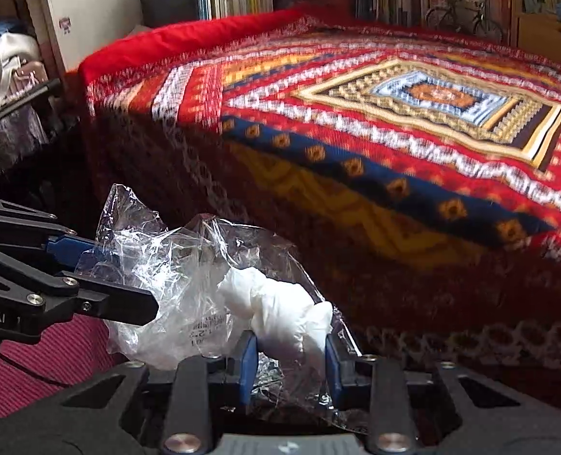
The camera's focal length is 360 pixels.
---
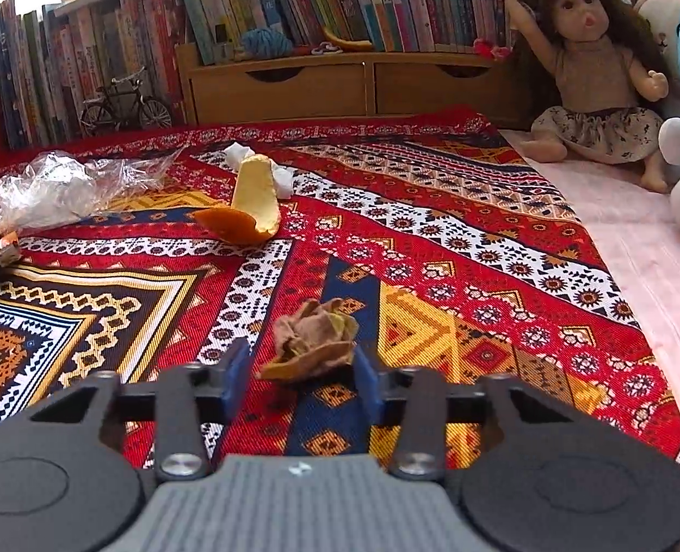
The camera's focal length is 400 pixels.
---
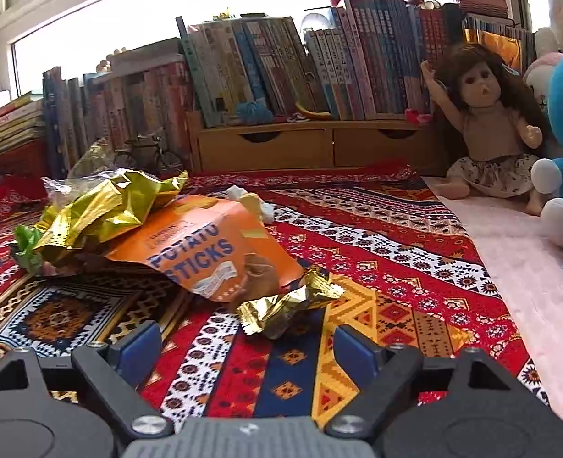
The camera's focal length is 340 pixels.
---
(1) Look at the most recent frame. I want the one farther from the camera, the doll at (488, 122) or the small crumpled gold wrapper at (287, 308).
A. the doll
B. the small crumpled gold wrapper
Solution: A. the doll
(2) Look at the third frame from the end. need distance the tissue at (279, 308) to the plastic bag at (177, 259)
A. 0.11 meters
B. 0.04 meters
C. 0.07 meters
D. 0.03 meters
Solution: C. 0.07 meters
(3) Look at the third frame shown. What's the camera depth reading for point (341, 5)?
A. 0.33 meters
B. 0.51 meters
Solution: B. 0.51 meters
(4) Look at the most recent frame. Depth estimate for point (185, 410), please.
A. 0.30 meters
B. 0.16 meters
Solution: B. 0.16 meters
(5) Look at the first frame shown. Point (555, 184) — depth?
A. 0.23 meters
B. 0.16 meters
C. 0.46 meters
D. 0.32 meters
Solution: B. 0.16 meters
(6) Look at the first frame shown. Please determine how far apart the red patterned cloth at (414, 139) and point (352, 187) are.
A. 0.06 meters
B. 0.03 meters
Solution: A. 0.06 meters
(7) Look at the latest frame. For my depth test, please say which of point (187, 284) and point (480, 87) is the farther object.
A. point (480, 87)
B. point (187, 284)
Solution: A. point (480, 87)
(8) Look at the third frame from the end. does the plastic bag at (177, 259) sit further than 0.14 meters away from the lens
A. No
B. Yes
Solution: B. Yes
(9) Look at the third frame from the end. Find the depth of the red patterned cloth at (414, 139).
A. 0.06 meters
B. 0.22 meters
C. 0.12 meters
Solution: B. 0.22 meters
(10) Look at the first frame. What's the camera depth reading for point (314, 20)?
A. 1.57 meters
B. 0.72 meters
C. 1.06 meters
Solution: B. 0.72 meters
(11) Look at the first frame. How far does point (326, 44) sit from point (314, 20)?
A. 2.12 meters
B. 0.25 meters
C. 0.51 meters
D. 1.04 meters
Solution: B. 0.25 meters
